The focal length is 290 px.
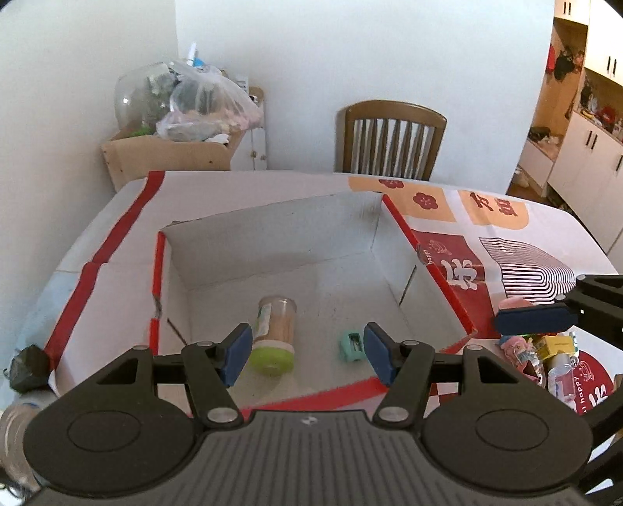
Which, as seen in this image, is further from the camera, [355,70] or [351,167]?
[351,167]

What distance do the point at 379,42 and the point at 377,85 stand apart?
7.26 inches

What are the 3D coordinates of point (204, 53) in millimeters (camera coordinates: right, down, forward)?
(-407, -801, 878)

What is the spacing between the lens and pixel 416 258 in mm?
298

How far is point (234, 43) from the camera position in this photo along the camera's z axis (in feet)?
2.824

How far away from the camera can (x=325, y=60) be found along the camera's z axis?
3.026 ft

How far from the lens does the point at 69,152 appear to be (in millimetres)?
447

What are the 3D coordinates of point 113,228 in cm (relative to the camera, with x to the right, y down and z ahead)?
(-37.6, -5.9, 47.0)

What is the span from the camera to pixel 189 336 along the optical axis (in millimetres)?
321

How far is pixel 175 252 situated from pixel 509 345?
43.7 centimetres

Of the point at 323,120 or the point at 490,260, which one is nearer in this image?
the point at 490,260

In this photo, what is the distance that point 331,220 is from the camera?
36.6 centimetres

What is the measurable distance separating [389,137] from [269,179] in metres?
0.804

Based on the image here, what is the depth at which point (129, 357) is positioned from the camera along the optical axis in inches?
3.16

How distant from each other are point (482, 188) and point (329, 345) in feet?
4.524

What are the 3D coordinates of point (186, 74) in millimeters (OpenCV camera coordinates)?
(-301, -455, 567)

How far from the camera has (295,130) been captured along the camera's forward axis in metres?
1.135

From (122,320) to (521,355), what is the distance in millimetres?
530

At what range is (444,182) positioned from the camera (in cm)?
128.0

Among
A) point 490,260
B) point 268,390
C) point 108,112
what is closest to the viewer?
point 268,390

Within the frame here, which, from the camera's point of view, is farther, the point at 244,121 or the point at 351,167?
the point at 351,167

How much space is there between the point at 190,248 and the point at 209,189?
258 millimetres

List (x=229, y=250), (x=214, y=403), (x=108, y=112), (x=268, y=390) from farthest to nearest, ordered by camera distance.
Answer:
(x=108, y=112) > (x=229, y=250) > (x=268, y=390) > (x=214, y=403)
